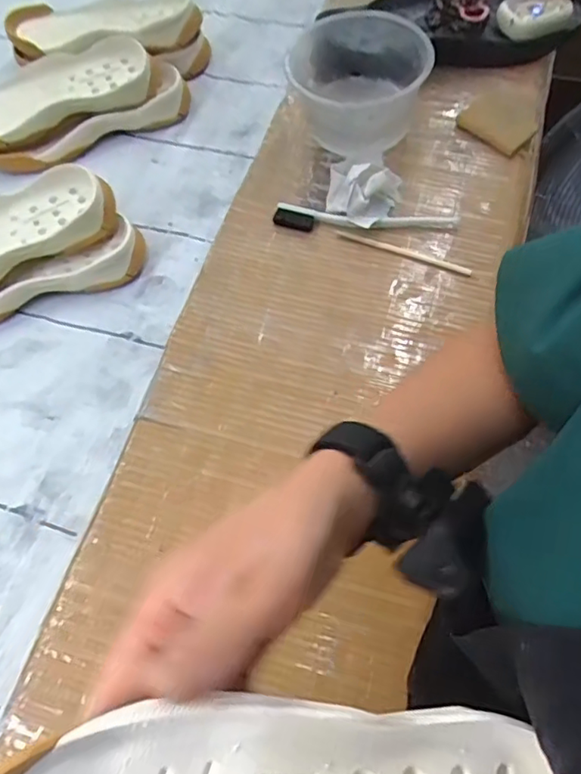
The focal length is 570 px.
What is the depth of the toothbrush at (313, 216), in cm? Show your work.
Edge pixels: (274, 214), (455, 228)
Real size across the view ≈ 16.8 cm
Apparent size = √((455 - 274)² + (228 - 214)²) = 182 px
Depth = focal length · real size / apparent size = 570 · 16.8 / 182 = 52.6 cm
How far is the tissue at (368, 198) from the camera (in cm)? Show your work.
Edge pixels: (327, 194), (399, 194)
Real size across the view ≈ 6.8 cm
Apparent size = 399 - 327 = 72 px
Depth = focal length · real size / apparent size = 570 · 6.8 / 72 = 53.8 cm
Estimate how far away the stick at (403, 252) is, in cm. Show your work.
Edge pixels: (336, 231), (472, 274)
Real size across the view ≈ 13.0 cm
Apparent size = √((472 - 336)² + (274 - 231)²) = 143 px
Depth = focal length · real size / apparent size = 570 · 13.0 / 143 = 51.8 cm
